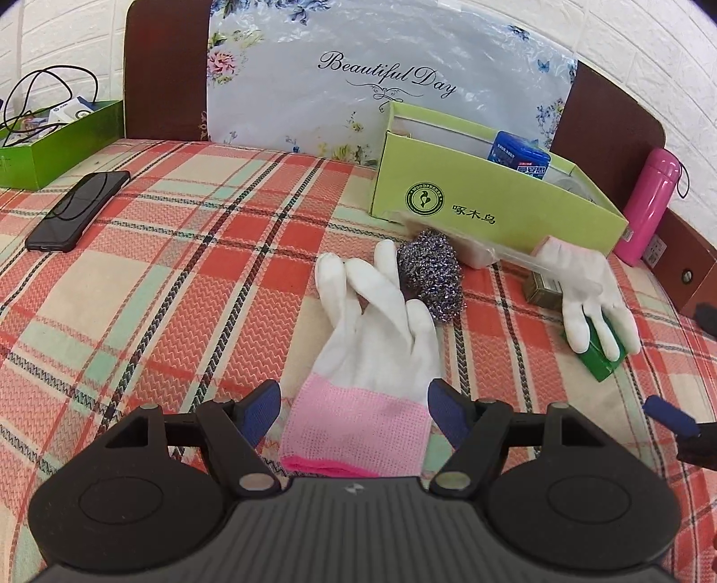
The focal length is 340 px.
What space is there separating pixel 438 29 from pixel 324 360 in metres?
0.395

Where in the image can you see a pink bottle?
[650, 206]

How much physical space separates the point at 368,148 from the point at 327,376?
1.134 ft

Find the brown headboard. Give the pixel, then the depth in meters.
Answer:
(601, 112), 0.313 meters

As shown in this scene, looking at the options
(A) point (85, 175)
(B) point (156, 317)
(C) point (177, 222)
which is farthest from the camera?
(A) point (85, 175)

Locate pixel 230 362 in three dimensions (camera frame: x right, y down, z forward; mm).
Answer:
(-73, 34, 185)

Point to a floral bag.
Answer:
(381,81)

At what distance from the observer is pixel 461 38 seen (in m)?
0.293

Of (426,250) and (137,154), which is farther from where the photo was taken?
(137,154)

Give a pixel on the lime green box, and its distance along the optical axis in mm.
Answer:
(484,202), 286 mm

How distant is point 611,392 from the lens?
219mm

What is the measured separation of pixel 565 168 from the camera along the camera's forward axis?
1.232 feet

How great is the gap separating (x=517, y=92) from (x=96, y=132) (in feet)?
1.999

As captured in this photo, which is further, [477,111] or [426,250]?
[477,111]

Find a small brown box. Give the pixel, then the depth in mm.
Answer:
[545,289], 262 mm

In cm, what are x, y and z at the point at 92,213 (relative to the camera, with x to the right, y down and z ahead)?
(-25.8, -8.9, 24.5)

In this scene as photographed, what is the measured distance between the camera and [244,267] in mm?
241

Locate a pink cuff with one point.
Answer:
(360, 430)

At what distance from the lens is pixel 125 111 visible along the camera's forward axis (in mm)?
383

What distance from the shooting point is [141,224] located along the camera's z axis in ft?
0.834

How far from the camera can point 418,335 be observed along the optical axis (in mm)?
198

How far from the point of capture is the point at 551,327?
0.851ft

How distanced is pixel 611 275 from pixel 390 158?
0.830ft
